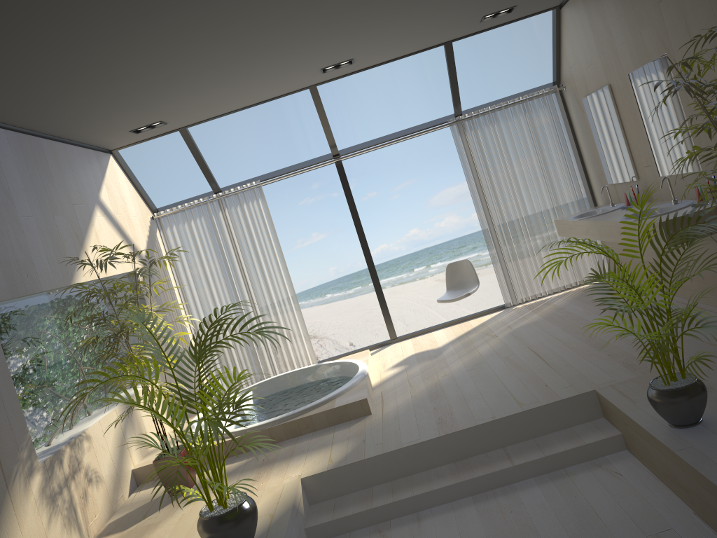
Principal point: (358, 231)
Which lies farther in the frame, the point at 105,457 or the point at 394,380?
the point at 394,380

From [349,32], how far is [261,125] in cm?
1234

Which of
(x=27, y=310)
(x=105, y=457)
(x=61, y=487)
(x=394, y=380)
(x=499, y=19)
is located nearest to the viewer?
(x=61, y=487)

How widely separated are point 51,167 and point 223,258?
2211 millimetres

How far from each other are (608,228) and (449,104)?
476 inches

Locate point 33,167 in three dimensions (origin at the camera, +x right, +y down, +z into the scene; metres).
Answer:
(-2.38, -0.47, 4.54)

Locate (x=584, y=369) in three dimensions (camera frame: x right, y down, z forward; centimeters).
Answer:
(148, 90, 406)

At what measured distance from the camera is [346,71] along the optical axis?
5.85m

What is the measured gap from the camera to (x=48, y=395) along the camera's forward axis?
12.9 feet

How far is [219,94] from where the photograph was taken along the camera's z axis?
17.3 feet

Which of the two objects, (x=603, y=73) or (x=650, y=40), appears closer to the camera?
(x=650, y=40)

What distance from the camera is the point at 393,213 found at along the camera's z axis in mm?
16918

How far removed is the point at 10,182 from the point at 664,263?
4.03 meters

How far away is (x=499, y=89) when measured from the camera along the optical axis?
53.3ft

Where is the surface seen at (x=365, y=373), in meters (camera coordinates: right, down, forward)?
(0.06, 1.19, 5.20)

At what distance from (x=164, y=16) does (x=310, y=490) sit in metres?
2.86

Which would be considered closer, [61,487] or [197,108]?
[61,487]

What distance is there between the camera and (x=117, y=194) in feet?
19.4

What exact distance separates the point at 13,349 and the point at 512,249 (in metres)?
4.66

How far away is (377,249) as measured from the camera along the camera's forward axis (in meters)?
17.0

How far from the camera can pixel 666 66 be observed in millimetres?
4403

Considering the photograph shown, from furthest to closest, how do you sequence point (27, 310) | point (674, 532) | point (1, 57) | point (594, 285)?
1. point (594, 285)
2. point (27, 310)
3. point (1, 57)
4. point (674, 532)

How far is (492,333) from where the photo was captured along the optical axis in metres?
5.75
